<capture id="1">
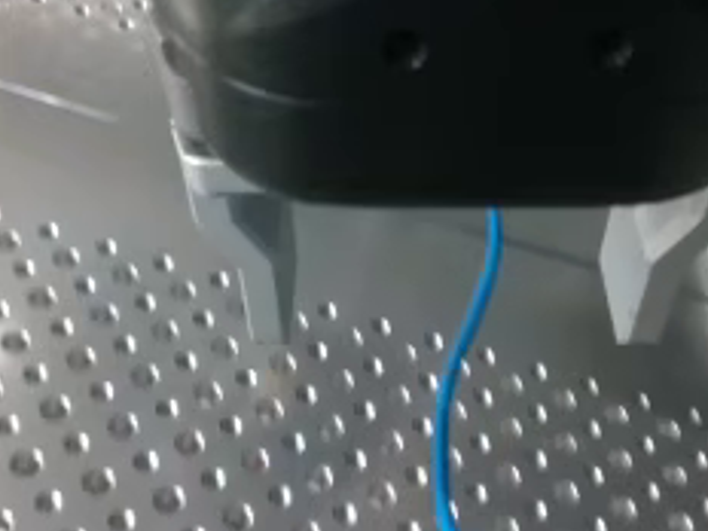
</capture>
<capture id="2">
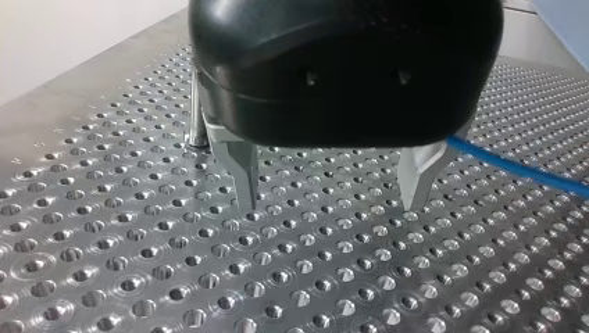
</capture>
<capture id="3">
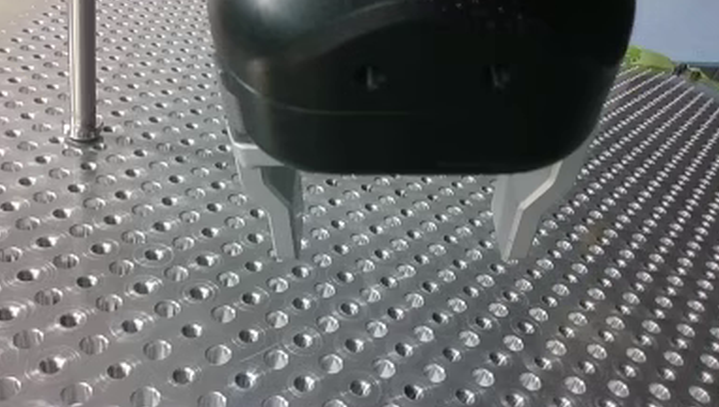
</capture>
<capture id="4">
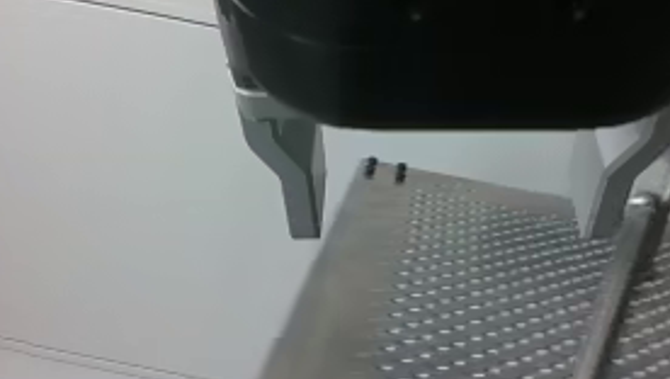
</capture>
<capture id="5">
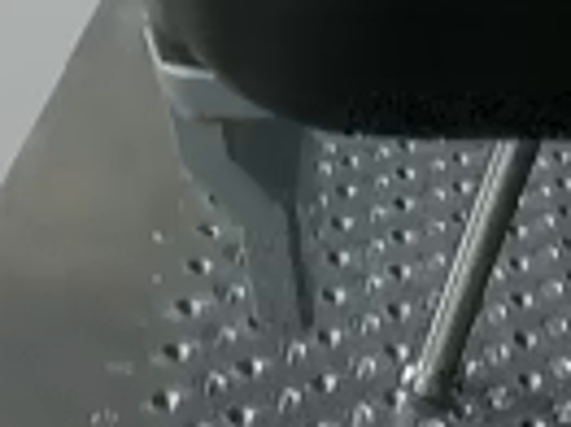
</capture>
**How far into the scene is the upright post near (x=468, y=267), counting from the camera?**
approximately 34 cm

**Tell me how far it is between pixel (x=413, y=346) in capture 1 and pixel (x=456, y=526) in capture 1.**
approximately 7 cm

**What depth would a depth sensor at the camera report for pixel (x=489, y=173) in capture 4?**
approximately 119 cm

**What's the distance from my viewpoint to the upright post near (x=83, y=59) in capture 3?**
approximately 27 cm

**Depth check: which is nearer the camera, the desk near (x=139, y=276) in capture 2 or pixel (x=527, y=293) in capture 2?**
the desk near (x=139, y=276) in capture 2

